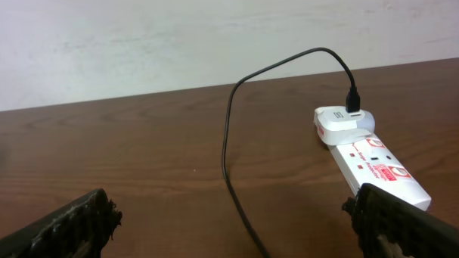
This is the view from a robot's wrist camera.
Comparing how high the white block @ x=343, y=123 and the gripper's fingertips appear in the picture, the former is higher.
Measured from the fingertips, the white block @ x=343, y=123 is 28 cm away.
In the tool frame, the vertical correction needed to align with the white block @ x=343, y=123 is 7 cm down.
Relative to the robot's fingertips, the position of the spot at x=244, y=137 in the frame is higher.
